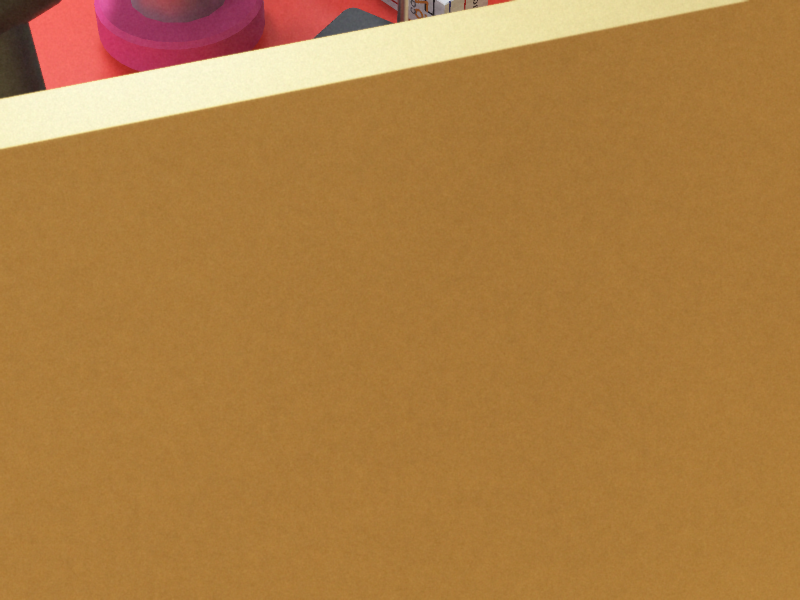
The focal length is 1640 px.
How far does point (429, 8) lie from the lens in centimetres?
132.2

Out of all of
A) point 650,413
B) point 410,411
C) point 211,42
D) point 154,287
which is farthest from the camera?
point 211,42

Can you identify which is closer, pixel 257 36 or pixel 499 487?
pixel 499 487

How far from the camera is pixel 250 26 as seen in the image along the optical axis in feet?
4.274

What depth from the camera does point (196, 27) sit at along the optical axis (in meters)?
1.288

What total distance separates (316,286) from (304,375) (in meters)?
0.041

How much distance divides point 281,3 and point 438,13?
0.141 metres

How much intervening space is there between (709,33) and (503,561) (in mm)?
261

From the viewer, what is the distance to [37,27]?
1.342 meters

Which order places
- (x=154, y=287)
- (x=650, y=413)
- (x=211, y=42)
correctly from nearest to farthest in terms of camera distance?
(x=154, y=287) → (x=650, y=413) → (x=211, y=42)

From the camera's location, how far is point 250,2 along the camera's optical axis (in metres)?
1.311

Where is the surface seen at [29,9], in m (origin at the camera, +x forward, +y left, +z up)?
(0.668, 0.151, 0.119)

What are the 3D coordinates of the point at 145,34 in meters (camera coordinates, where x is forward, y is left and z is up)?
(1.281, 0.199, 0.208)

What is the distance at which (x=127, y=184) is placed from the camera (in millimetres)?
454

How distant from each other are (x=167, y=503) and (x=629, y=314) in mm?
173

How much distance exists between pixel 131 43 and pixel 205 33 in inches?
2.30

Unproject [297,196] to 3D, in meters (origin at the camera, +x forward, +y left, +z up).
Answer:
(0.478, 0.030, 0.030)

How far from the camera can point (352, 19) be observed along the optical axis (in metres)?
1.336

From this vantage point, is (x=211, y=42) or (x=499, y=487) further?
(x=211, y=42)

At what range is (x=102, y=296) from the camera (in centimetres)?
48.2

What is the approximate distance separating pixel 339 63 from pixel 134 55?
2.833ft

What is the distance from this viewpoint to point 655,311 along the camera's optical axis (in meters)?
0.573

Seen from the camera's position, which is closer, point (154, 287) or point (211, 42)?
point (154, 287)
